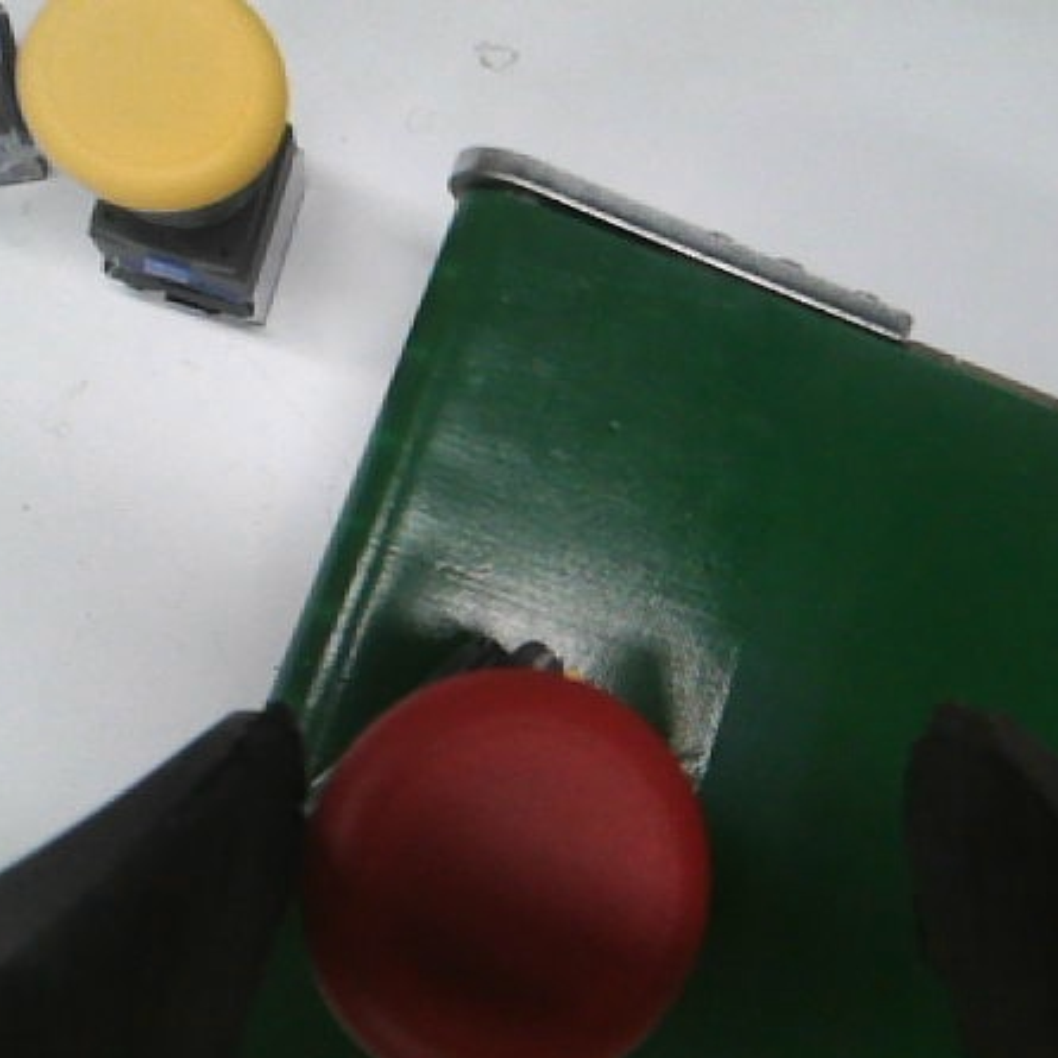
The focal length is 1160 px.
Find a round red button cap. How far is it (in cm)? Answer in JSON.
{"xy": [507, 880], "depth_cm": 11.4}
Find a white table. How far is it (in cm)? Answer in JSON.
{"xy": [65, 550], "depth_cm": 23.8}
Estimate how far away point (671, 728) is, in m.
0.189
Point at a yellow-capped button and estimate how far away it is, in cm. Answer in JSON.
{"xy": [172, 134], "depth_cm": 17.6}
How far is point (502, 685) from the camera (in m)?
0.116
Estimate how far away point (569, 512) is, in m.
0.188
